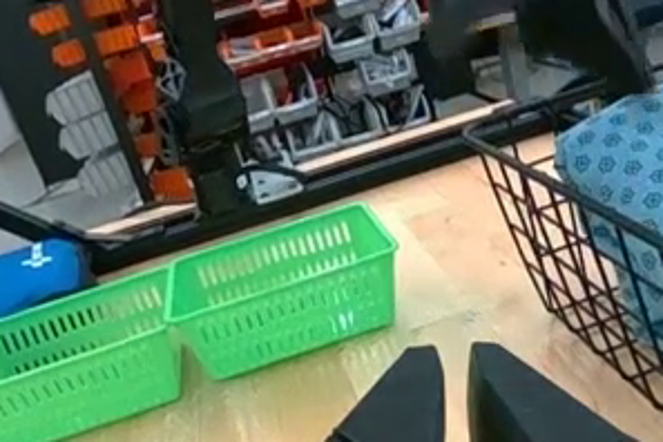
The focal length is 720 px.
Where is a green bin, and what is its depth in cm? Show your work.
Pixel: (282, 291)
Endpoints: (176, 327), (394, 255)
Span in the image = sqrt((394 - 176)**2 + (327 - 255)**2) = 230 px
True span ~ 14.0 cm
Depth = focal length * true span / span in the image = 720 * 14.0 / 230 = 43.8 cm
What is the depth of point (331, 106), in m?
2.356
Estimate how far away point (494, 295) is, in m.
0.482
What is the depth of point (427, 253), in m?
0.573
